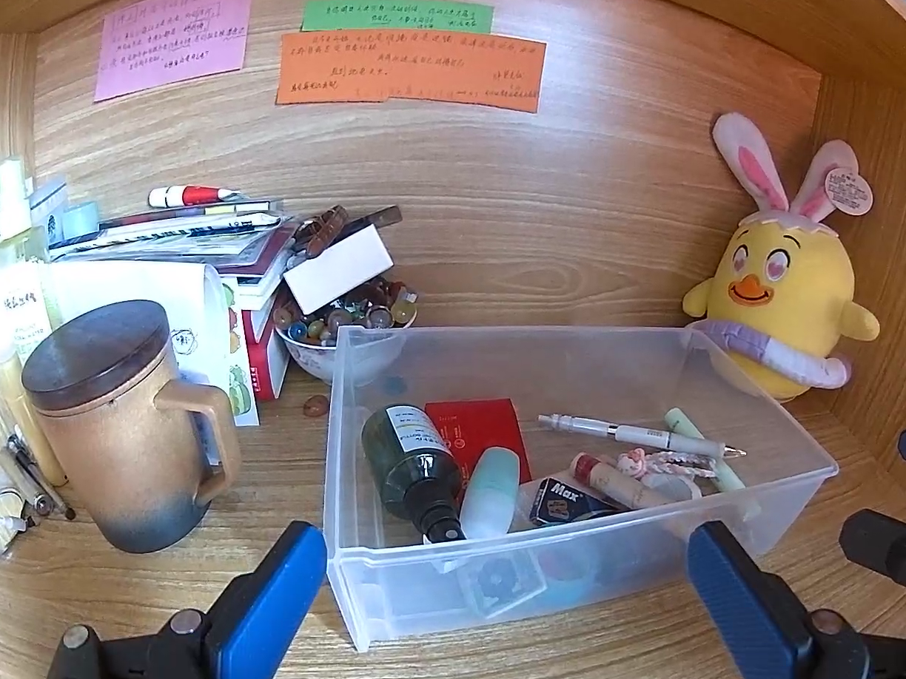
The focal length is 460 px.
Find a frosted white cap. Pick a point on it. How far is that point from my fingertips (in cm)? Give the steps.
Where the fingertips would meet: pixel (506, 518), depth ≈ 13.1 cm
Frosted white cap: pixel (489, 503), depth ≈ 20.7 cm
Forward = object depth - fingertip depth = 20.7 - 13.1 = 7.6 cm
Right of the fingertips ≈ -0.8 cm
Down from the fingertips ≈ 1.3 cm
Straight-line distance = √(forward² + right² + down²) = √(7.6² + (-0.8)² + 1.3²) = 7.8 cm
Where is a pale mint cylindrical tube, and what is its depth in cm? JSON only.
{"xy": [674, 416], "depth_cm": 33.2}
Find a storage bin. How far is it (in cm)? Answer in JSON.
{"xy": [390, 583], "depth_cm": 14.8}
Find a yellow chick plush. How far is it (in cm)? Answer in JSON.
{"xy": [776, 302], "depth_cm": 33.0}
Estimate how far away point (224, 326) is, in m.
0.244
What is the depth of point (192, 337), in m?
0.203
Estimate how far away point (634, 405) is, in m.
0.347
